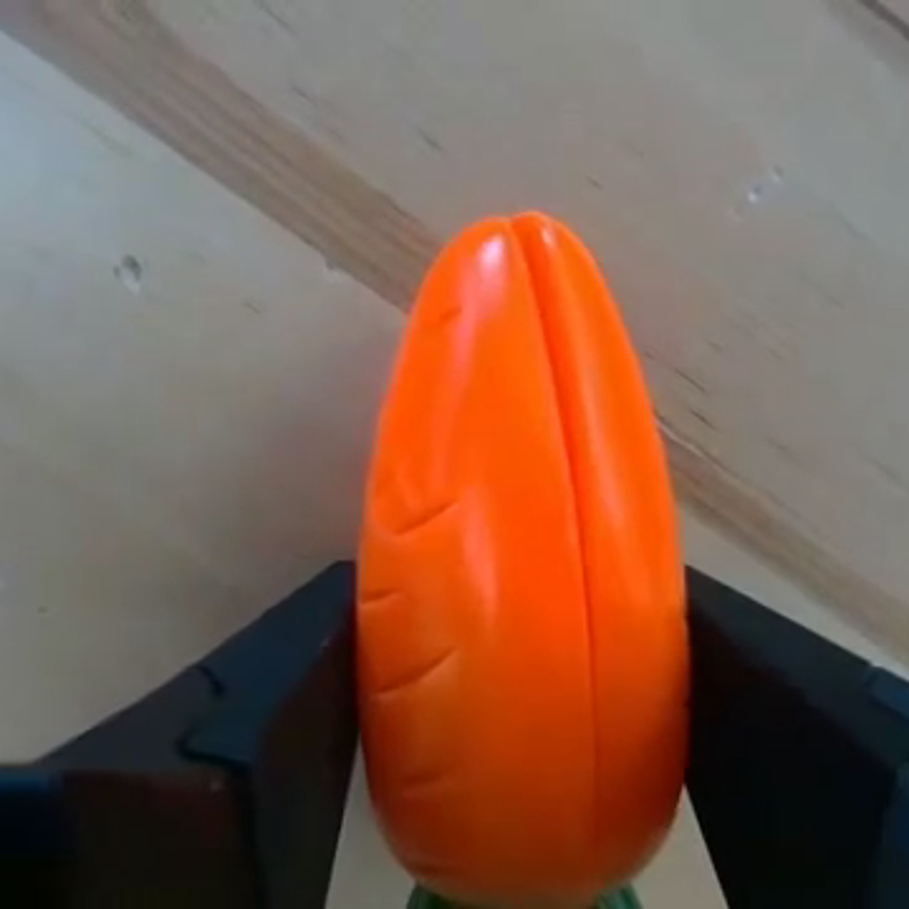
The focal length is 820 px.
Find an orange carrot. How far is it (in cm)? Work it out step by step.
Position in the image: (518, 582)
Opposite edges: (359, 560), (680, 560)
Span in pixels = 680 − 359 = 321 px
Actual span ≈ 3.3 cm
Distance = focal length × actual span / span in pixels = 820 × 3.3 / 321 = 8.4 cm
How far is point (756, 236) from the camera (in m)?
0.103
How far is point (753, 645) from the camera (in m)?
0.080
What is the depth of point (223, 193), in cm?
9.8
